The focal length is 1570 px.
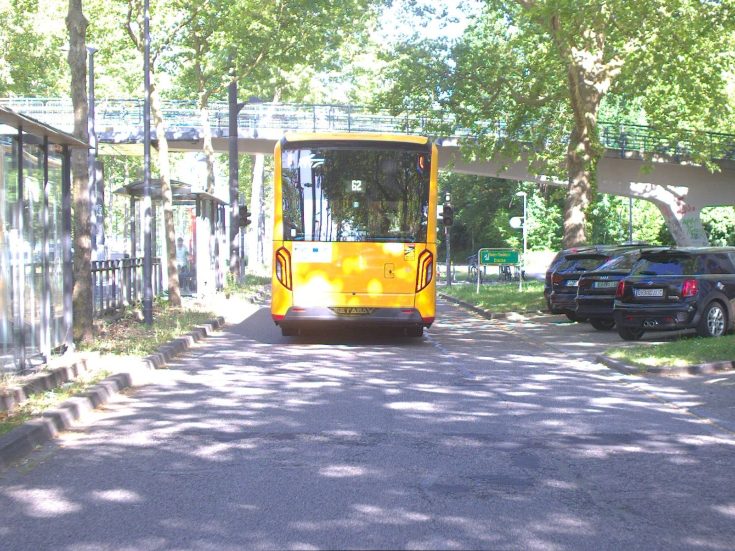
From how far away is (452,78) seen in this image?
1789 inches

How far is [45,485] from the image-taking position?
33.2 ft

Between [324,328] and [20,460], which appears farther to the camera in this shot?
[324,328]

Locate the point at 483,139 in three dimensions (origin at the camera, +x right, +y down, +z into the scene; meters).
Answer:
(3.47, -4.05, 47.07)

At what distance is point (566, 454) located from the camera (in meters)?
11.9

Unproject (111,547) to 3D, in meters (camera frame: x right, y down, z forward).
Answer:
(-1.31, 1.39, 8.09)

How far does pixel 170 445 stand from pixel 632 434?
12.8 ft

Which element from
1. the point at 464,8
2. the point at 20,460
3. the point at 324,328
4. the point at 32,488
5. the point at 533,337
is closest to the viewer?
the point at 32,488

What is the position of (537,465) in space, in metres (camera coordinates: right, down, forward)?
(1.21, 1.35, 11.26)

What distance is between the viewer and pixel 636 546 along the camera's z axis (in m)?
8.25

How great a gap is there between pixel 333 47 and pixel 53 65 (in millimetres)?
32548

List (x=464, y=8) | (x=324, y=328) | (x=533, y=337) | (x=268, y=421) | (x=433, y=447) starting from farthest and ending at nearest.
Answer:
(x=464, y=8)
(x=533, y=337)
(x=324, y=328)
(x=268, y=421)
(x=433, y=447)

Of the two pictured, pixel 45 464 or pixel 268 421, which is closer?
pixel 45 464

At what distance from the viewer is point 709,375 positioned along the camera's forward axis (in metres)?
18.2

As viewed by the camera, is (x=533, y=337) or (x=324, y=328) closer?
(x=324, y=328)

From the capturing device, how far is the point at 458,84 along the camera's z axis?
43.8 metres

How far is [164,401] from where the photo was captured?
15.6 metres

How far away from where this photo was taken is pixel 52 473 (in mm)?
10619

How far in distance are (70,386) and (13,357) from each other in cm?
148

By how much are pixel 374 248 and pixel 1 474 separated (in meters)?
13.7

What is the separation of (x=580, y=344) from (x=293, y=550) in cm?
1722

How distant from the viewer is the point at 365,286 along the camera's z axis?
23463mm

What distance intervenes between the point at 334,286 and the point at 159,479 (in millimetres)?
13157
